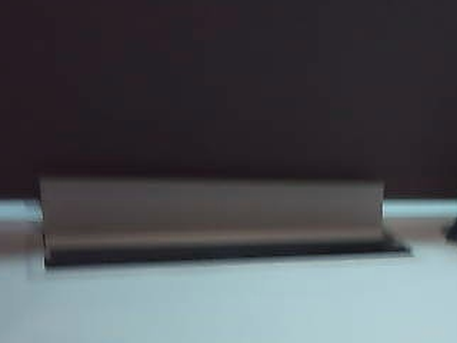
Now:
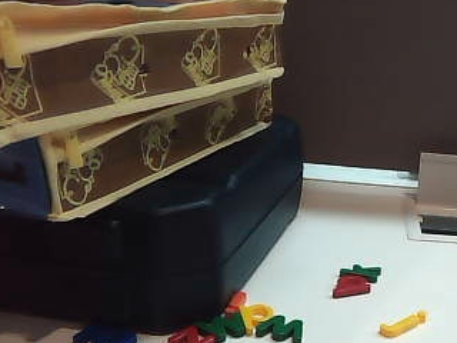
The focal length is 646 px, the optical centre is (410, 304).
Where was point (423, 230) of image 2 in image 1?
[48, 267]
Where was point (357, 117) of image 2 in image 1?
out of view
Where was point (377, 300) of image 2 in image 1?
out of view
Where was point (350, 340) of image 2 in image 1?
out of view
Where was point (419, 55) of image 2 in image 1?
[14, 75]
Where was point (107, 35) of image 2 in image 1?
out of view
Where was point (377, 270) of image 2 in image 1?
out of view
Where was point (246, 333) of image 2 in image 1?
out of view
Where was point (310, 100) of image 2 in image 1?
out of view
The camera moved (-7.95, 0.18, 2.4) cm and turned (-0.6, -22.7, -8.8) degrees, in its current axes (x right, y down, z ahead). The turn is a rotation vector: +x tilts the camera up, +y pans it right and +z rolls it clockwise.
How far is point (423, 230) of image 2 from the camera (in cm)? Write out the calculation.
Same point in image 1: (48, 267)
Lens distortion: small
Without the rotation = (48, 267) rotated by (0.6, 22.7, 8.8) degrees = (343, 235)
Shift in x = 343 - 423 = -80 px
Pixels from centre = 343 - 410 = -67 px
Depth = (focal length * move right - pixels from centre * move ahead) / shift = (646 * (-7.95) - (-67) * 2.4) / (-80) = (-5135.7 - (-160.8)) / (-80) = -4974.9 / (-80) = 62.2 cm
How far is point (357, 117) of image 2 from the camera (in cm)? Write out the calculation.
Same point in image 1: out of view, so can't triangulate
Estimated depth ~ 69.1 cm
